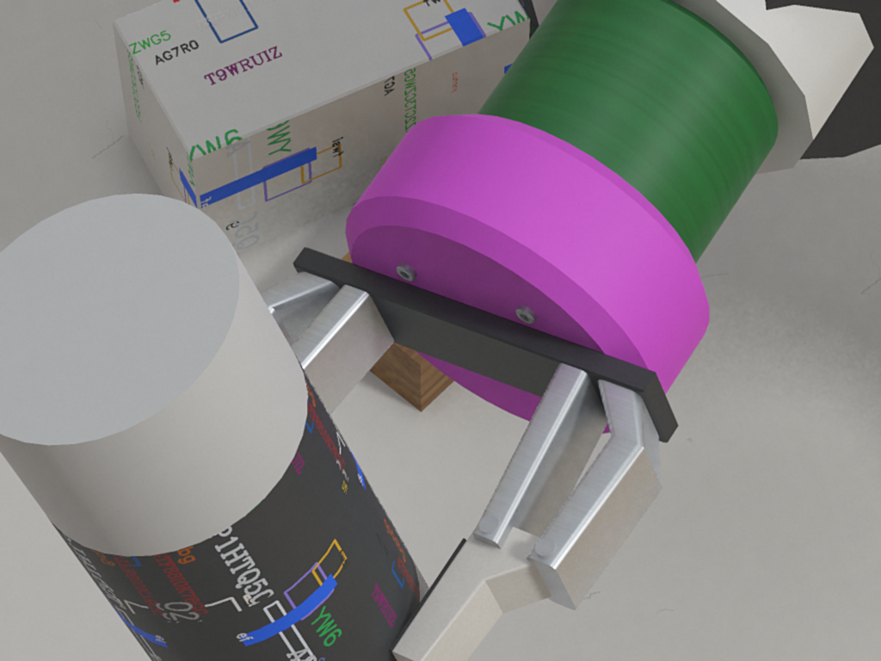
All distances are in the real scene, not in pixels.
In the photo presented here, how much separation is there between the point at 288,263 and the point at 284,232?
0.039 feet

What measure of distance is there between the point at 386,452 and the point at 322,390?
31.1cm

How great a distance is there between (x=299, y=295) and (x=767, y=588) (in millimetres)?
324

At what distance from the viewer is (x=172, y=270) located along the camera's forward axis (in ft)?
2.04

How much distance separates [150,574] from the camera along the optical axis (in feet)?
2.10

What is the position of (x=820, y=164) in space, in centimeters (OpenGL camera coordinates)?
(13.2, 5.8, -111.4)

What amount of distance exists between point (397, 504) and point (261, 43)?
0.16 meters

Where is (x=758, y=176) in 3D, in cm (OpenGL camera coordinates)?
(11.0, 5.3, -111.1)

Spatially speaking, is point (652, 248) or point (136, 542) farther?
point (652, 248)

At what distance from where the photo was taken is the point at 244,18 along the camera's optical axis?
1.06 meters

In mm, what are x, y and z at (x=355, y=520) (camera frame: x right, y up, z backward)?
(-18, -39, -666)

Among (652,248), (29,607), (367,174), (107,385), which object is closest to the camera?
(107,385)

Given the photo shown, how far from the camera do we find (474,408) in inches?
41.89

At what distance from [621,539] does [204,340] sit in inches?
5.27

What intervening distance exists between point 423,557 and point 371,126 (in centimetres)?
14.7

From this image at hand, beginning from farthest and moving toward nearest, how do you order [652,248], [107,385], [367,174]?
[367,174]
[652,248]
[107,385]

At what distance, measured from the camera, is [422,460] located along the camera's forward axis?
1.05 metres

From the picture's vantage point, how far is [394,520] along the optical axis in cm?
104.3

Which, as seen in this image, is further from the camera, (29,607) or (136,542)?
(29,607)

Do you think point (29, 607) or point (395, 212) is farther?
point (29, 607)

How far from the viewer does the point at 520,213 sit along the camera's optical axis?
0.71 metres

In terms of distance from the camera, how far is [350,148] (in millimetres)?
1075

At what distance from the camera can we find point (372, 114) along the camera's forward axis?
1065 millimetres
